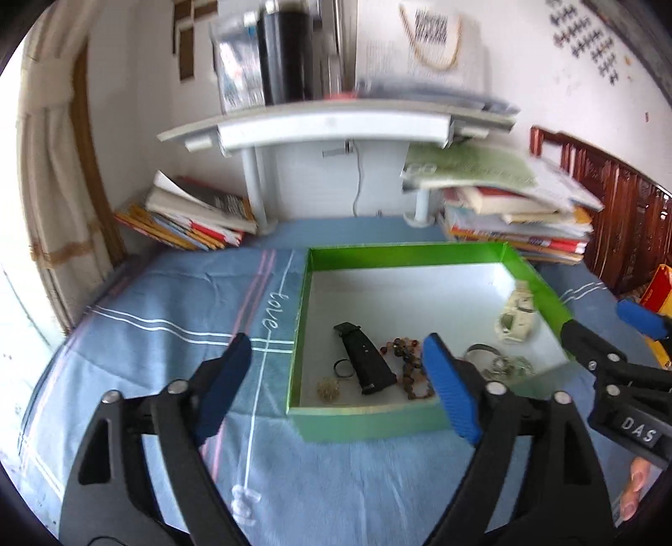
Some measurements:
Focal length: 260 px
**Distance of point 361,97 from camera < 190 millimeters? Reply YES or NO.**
NO.

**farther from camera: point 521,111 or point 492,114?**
Point 521,111.

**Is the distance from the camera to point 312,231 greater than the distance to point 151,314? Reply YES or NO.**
YES.

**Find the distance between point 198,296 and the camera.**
Roughly 358 millimeters from the viewpoint.

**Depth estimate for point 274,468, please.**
165 millimeters from the camera.

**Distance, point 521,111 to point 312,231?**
About 613 millimeters.

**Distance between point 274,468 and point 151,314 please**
296 millimeters or so.

